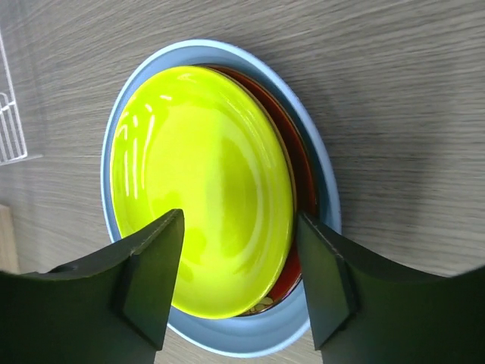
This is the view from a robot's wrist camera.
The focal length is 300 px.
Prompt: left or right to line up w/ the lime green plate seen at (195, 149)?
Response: left

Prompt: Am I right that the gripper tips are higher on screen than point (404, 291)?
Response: yes

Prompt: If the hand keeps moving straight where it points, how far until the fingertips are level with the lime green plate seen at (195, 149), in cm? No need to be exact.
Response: approximately 4 centimeters

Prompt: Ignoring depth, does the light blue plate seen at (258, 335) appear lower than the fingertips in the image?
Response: yes

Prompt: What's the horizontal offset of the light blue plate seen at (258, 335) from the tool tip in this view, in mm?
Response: right by 12 millimeters

